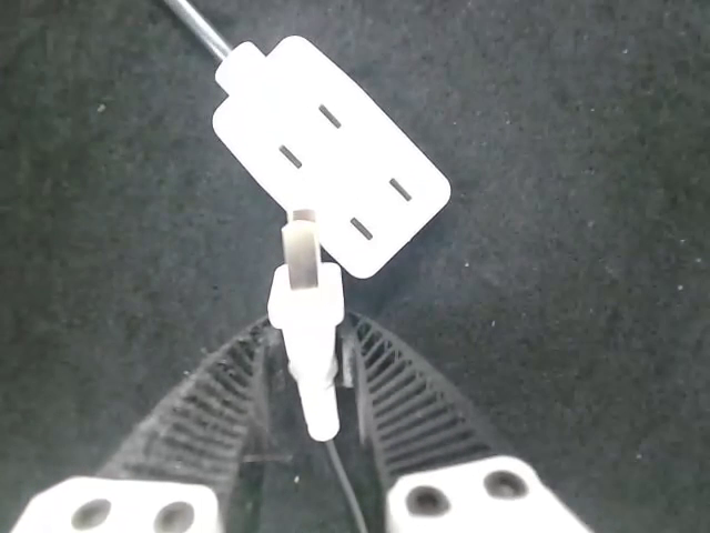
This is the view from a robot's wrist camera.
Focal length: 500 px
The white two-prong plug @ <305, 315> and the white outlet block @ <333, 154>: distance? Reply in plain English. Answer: 3.5 centimetres or so.
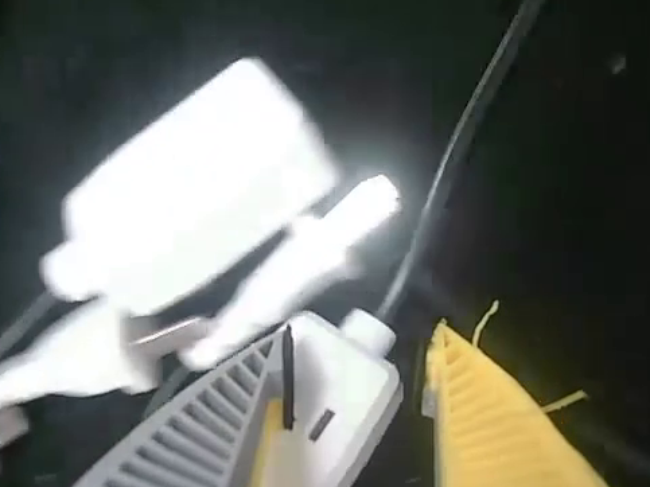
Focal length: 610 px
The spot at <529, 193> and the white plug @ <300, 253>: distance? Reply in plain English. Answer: 5.5 centimetres or so.
